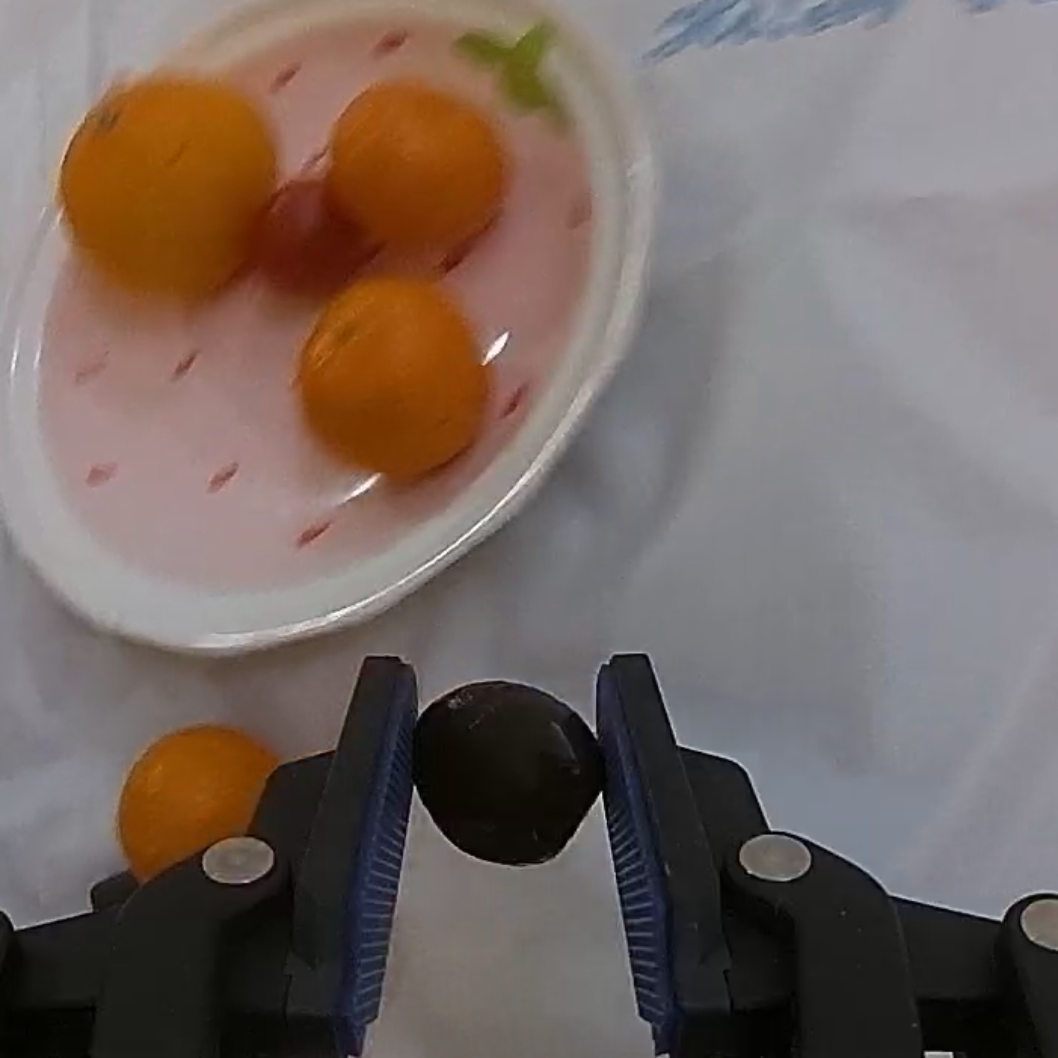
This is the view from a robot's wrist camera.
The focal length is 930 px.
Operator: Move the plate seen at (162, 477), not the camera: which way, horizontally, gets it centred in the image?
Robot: right
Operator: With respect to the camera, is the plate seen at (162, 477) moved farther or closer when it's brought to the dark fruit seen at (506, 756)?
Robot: closer
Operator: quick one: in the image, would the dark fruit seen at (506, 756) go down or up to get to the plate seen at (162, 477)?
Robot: up
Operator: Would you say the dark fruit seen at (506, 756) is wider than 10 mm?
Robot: yes
